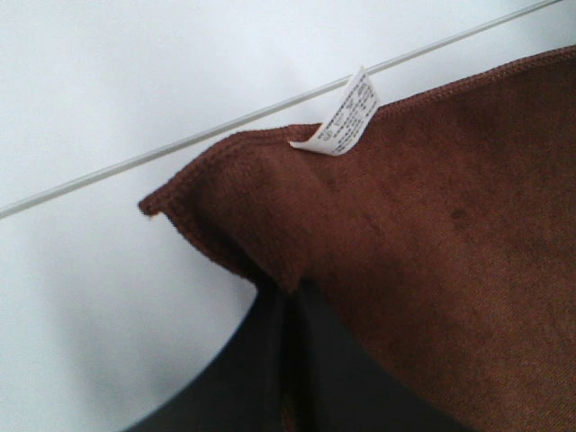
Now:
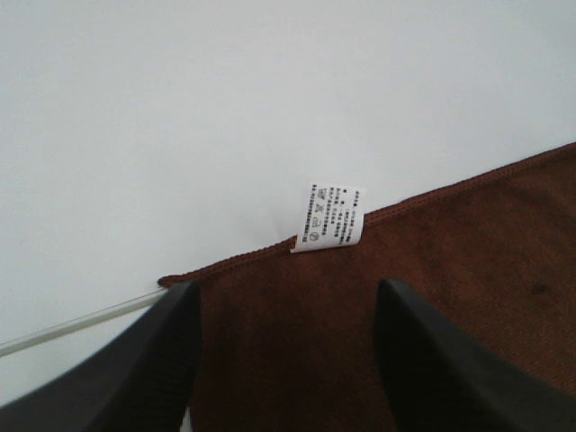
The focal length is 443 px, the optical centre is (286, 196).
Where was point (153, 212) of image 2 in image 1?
[86, 99]
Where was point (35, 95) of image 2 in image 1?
out of view
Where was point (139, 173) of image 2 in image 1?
[67, 61]
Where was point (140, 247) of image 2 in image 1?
[80, 131]
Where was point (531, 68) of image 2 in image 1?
out of view
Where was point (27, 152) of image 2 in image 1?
out of view
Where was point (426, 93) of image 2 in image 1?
out of view
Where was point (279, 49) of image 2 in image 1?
out of view
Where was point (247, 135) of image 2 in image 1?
[166, 21]
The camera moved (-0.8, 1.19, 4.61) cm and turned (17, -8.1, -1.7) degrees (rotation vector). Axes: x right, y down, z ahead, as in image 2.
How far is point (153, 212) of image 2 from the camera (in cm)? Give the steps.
Same point in image 1: (86, 99)
Lens distortion: small
With the camera's turn undone = (86, 99) rotated by (-17, 8.1, 1.7) degrees = (162, 229)
Shift in y = 229 - 212 = 17 px
Pixels from centre = 229 - 196 = 33 px
Depth = (focal length · move down - pixels from centre · move ahead) / shift = (443 · 1.19 - 33 · 4.61) / 17 = (527.17 - 152.13) / 17 = 375.04 / 17 = 22.1 cm
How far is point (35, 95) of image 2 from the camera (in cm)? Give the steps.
Same point in image 1: out of view, so can't triangulate
Depth by eye ≈ 27.1 cm
